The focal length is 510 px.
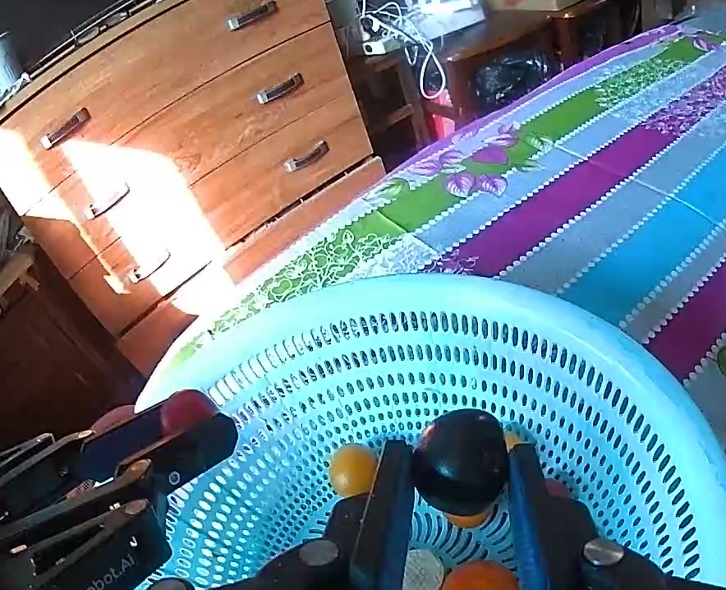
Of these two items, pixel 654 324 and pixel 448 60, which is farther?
pixel 448 60

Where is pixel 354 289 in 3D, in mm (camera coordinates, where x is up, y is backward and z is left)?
(3, -326, 6)

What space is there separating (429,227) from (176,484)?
0.410m

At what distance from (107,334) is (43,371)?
0.188m

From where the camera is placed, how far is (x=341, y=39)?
1.152 meters

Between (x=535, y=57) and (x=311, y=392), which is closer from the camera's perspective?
(x=311, y=392)

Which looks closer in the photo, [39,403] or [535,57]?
[39,403]

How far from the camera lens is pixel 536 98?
2.129ft

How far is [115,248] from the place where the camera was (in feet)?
3.271

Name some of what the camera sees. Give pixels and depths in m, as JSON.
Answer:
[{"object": "dark fruit", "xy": [460, 459], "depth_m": 0.107}]

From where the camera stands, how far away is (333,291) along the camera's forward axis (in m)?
0.330

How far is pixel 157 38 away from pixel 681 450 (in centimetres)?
103.5

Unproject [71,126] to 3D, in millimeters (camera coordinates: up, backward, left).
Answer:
(326, -826, 580)

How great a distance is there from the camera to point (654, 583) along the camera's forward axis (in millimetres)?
56

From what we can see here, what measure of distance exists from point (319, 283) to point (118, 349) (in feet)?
2.659

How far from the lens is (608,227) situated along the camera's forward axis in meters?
0.449

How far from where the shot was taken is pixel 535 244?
46.4 centimetres

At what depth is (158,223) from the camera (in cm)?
102.9
